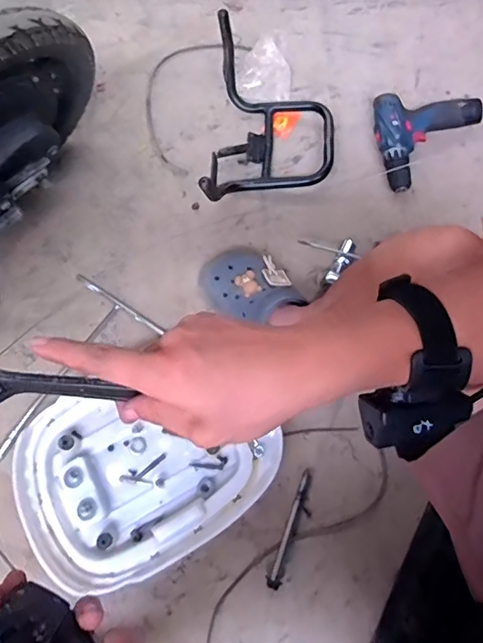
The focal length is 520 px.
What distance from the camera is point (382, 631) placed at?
0.683m

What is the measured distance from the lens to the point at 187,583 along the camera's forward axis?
742 millimetres

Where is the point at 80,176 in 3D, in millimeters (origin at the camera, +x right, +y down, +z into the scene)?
(-283, -258, 899)

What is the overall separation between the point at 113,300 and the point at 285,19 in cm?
65.3

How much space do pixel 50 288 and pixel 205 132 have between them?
38.4cm

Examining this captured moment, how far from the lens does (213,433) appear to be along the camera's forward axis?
0.306 meters

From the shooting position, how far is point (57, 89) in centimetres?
74.1

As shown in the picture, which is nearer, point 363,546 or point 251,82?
point 363,546

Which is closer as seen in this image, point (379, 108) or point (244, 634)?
point (244, 634)

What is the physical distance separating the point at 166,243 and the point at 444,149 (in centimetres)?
52.1

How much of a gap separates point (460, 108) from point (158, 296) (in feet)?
2.002

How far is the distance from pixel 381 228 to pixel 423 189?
0.107 m

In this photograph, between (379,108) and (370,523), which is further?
(379,108)

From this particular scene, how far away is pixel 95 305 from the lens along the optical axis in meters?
0.846

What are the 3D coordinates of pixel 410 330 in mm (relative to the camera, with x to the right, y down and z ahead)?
(97, 4, 297)

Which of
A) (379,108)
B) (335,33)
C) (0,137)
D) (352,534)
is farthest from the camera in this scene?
(335,33)

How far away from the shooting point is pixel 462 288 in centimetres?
31.2

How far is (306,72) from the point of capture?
0.931m

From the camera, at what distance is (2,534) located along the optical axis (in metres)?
0.765

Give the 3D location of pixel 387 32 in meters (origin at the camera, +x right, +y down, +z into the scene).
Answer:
(0.289, -0.575, 0.953)

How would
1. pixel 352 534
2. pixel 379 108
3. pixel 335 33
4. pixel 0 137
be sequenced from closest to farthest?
pixel 0 137
pixel 352 534
pixel 379 108
pixel 335 33

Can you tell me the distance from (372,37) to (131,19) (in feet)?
1.595

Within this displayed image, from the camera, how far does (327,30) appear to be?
966 millimetres
